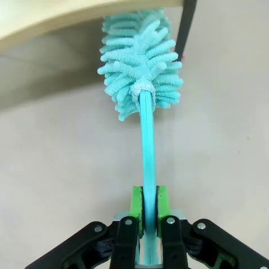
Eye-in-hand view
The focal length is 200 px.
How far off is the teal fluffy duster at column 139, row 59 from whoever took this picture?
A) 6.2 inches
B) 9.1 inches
A
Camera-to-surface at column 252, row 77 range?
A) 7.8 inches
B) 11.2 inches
B
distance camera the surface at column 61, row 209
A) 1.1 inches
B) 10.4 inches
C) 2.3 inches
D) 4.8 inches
B
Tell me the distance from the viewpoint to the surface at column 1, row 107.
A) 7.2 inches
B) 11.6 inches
B
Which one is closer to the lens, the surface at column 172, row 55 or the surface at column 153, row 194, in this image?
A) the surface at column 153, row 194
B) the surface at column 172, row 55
A
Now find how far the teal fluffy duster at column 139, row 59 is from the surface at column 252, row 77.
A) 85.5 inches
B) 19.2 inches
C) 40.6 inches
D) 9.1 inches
D
